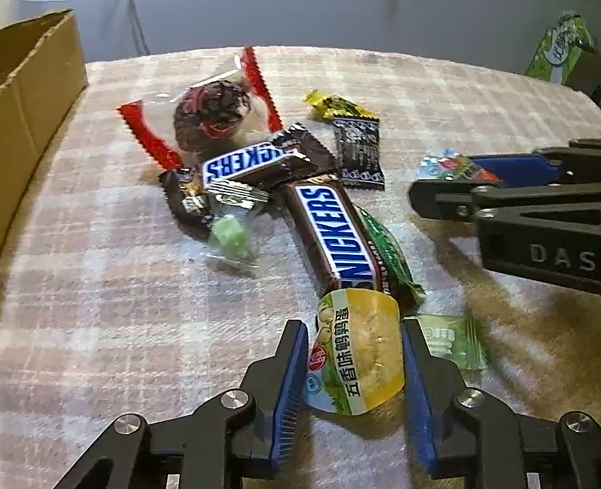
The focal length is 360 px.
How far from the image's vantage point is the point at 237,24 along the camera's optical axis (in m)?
0.589

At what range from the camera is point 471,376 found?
0.127 meters

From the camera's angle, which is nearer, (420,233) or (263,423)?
(263,423)

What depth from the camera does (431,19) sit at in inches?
24.55

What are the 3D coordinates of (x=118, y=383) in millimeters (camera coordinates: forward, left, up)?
(116, 69, -51)

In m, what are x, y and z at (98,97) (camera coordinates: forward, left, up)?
(0.220, 0.151, 0.104)

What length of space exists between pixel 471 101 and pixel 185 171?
23.5 centimetres

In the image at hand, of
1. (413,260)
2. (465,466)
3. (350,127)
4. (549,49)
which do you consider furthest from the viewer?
(549,49)

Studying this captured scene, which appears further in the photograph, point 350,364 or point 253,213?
point 253,213

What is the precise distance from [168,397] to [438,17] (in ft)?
2.642

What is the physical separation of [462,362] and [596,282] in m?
0.068

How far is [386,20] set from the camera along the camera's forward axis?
0.622 metres

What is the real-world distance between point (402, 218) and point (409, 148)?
0.199 ft

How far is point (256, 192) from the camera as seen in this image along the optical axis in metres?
0.157

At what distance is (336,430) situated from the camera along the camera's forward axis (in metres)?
0.114

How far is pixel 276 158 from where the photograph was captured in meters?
0.168

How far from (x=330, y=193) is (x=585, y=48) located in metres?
0.858

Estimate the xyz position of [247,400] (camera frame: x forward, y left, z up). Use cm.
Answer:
(7.8, 1.3, -3.6)

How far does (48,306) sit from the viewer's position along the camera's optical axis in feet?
0.427

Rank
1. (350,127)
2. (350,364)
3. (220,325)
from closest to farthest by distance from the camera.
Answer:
(350,364)
(220,325)
(350,127)

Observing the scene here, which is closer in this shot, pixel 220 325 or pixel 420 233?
pixel 220 325

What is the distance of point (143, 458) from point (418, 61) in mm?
345

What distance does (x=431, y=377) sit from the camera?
0.084m
